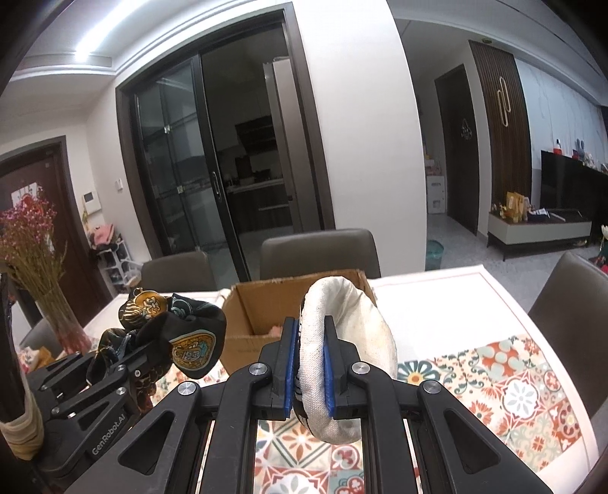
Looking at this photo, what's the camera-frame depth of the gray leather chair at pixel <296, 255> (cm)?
72.4
